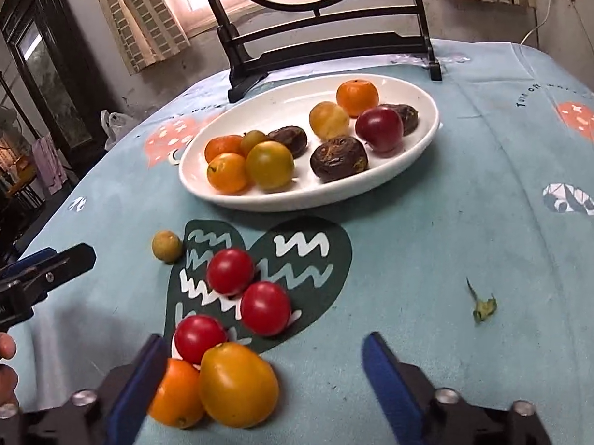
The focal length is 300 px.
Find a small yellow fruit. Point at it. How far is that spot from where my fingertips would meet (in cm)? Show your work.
Where the fingertips would meet: at (269, 340), depth ≈ 12.9 cm
Small yellow fruit: at (166, 245), depth ≈ 22.9 cm
Forward = object depth − fingertip depth = 22.9 − 12.9 = 10.0 cm
Right of the fingertips ≈ -8.1 cm
Down from the fingertips ≈ -4.7 cm
Straight-line distance = √(forward² + right² + down²) = √(10.0² + (-8.1)² + (-4.7)²) = 13.7 cm
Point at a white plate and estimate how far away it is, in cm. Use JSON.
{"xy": [287, 105], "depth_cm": 34.6}
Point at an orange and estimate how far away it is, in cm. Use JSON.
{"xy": [177, 406], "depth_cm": 12.6}
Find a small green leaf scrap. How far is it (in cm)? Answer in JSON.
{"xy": [483, 308], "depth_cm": 12.1}
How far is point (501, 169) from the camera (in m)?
0.171
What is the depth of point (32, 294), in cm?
11.8
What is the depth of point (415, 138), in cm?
21.7
